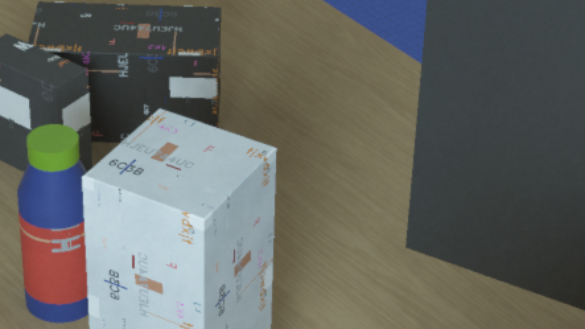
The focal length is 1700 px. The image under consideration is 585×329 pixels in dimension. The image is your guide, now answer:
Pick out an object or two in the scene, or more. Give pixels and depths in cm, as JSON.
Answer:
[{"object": "box", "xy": [180, 296], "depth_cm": 84.0}]

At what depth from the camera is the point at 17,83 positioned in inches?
44.70

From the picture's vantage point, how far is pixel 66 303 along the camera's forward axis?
104.3 cm

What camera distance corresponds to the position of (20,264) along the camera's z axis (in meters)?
1.097

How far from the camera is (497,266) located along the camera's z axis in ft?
2.865

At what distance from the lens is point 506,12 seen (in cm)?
79.1

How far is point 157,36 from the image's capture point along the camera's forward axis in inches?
46.72

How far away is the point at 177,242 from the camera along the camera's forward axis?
0.821m

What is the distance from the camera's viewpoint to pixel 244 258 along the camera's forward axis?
0.863m
